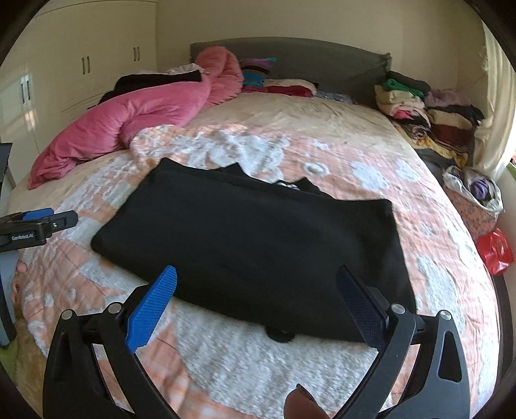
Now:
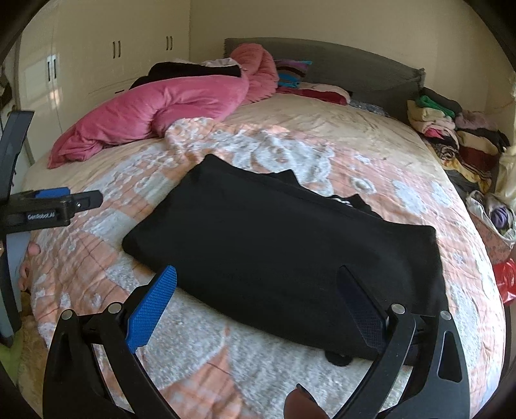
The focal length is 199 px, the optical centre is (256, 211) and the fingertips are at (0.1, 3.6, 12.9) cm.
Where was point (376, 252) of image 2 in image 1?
[323, 230]
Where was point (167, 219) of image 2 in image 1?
[125, 218]
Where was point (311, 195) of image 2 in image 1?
[257, 184]
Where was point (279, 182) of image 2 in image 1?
[226, 175]
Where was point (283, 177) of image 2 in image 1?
[229, 170]
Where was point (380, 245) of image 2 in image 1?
[328, 222]
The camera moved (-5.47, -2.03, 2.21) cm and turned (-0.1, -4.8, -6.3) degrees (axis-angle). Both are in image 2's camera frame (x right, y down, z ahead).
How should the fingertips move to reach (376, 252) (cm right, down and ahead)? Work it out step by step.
In image 1: (323, 230)
Lens distortion: too large to triangulate
Depth ≈ 21.7 cm
Right of the camera ≈ 15.4 cm
Down from the camera ≈ 5.2 cm
Offset = (right, down, depth) − fingertips = (15.4, 5.2, 21.7) − (0.1, 3.6, 12.9) = (15.3, 1.6, 8.8) cm
Is that point where the fingertips would close? no
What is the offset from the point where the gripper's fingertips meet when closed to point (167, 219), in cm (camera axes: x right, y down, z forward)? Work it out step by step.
In image 1: (125, 218)
Lens distortion: too large to triangulate
Depth ≈ 23.4 cm
Right of the camera ≈ -11.3 cm
Down from the camera ≈ 0.9 cm
Offset = (right, down, depth) − fingertips = (-11.3, 0.9, 23.4) − (0.1, 3.6, 12.9) = (-11.4, -2.7, 10.5) cm
Is that point where the fingertips would close? no
